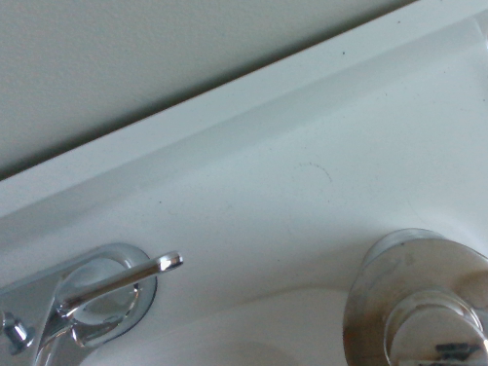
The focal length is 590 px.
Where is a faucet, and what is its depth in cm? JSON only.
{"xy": [81, 303], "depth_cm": 30.9}
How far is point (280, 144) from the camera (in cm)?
37.1
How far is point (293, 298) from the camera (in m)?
0.361
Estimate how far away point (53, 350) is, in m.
0.331
